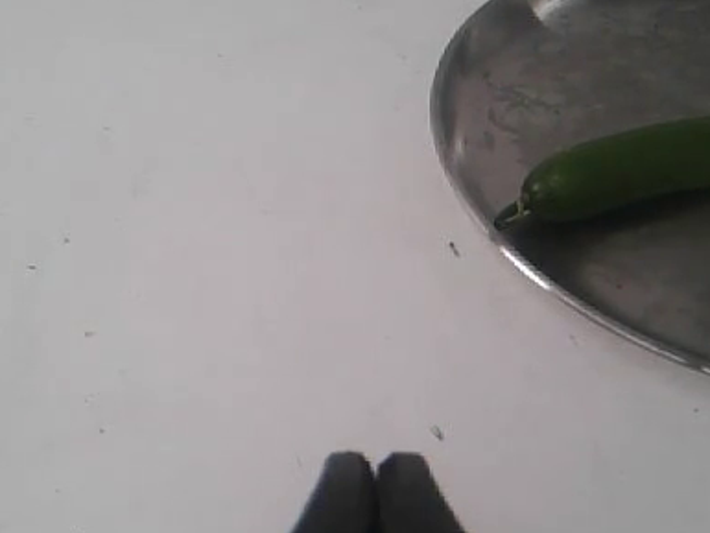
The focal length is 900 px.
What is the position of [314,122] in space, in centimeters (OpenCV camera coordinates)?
(-1.4, -4.9, 31.1)

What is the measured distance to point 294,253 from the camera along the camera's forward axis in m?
0.263

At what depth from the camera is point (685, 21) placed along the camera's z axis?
1.221ft

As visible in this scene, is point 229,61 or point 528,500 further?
point 229,61

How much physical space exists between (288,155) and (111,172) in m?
0.056

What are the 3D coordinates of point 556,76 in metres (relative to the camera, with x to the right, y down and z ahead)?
(0.074, -0.070, 0.337)

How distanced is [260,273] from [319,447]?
0.060 metres

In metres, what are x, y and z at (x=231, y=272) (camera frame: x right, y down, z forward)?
(-0.035, 0.002, 0.256)

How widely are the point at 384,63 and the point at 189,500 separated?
19.4 cm

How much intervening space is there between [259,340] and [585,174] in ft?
0.345

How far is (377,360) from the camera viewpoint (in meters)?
0.236

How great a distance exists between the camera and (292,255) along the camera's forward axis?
0.861 feet

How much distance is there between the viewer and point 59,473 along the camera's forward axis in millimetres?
207

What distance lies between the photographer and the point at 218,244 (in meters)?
0.265

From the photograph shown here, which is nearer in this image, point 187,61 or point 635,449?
point 635,449

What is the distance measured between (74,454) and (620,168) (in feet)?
0.552

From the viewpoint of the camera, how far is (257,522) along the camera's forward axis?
201 mm

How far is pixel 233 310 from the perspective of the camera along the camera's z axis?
0.246 metres

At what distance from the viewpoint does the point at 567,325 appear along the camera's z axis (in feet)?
0.818

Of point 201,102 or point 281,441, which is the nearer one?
point 281,441

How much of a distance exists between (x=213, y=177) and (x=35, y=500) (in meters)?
0.119
